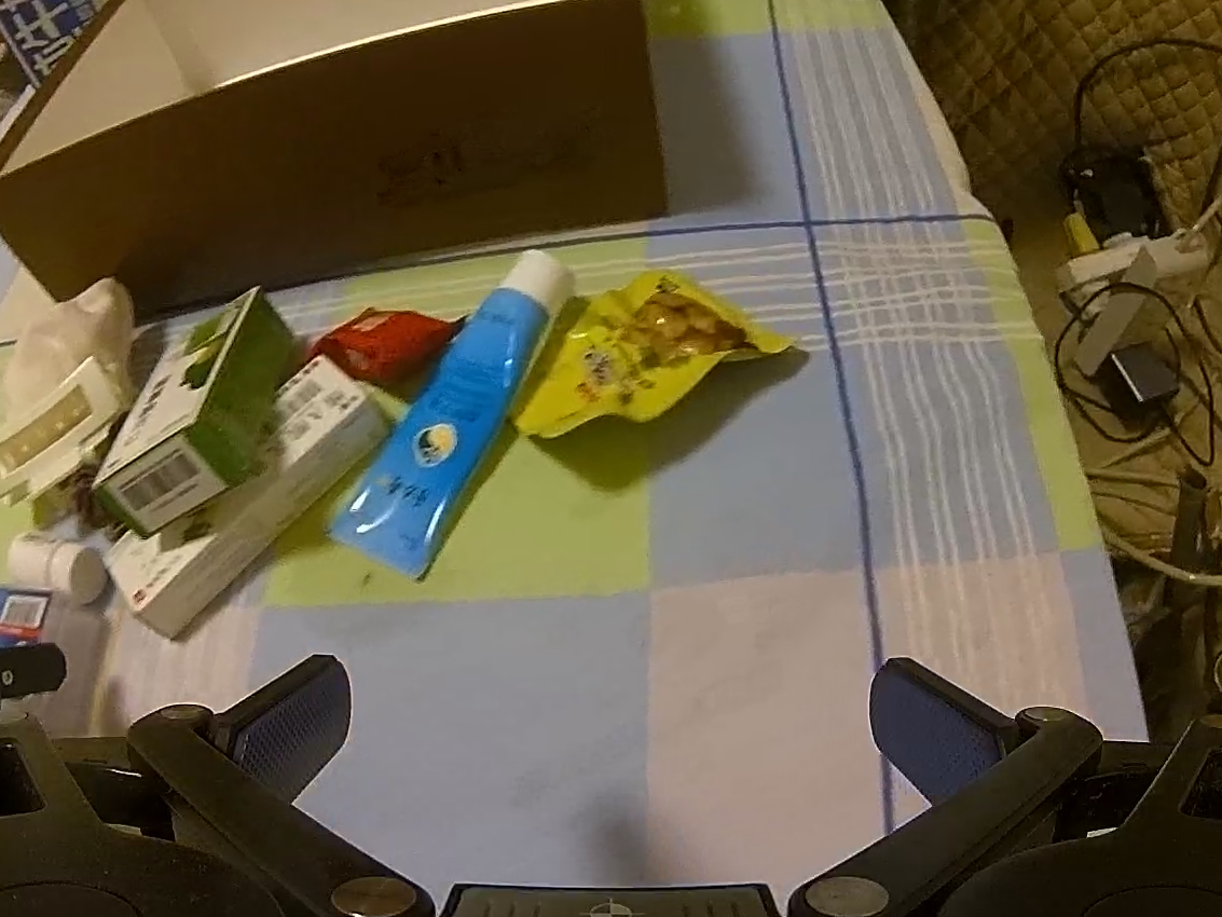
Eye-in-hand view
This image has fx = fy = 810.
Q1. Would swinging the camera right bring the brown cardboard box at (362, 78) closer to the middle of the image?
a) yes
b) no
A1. b) no

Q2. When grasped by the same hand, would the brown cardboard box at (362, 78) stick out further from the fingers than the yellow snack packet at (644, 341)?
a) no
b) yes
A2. b) yes

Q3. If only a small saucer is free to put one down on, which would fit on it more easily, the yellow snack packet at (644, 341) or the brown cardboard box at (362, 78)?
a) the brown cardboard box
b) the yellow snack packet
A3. b) the yellow snack packet

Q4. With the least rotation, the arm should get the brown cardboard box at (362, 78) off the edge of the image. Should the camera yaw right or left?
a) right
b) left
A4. a) right

